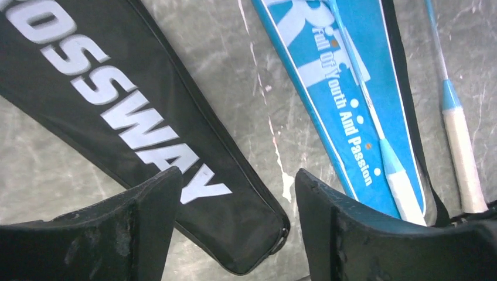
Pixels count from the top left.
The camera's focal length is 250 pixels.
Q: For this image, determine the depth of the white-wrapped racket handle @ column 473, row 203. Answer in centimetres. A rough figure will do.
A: 37 centimetres.
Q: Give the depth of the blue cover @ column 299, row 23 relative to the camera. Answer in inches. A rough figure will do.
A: 13 inches.
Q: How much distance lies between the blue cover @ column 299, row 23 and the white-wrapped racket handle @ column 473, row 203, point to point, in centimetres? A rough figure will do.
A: 37 centimetres.
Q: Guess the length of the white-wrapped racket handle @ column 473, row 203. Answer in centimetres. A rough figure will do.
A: 16 centimetres.
